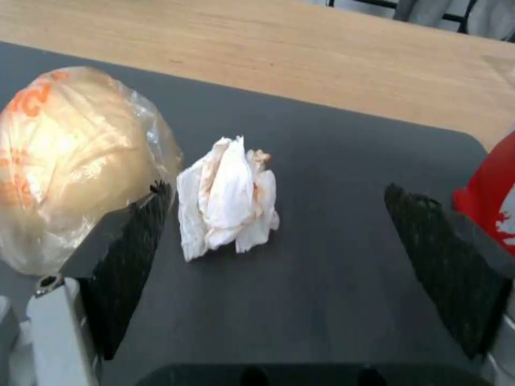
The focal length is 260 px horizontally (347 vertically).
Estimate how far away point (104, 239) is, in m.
0.080
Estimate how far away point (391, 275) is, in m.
0.168
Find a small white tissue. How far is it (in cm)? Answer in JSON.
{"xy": [226, 192], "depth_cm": 14.1}
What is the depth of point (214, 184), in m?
0.144
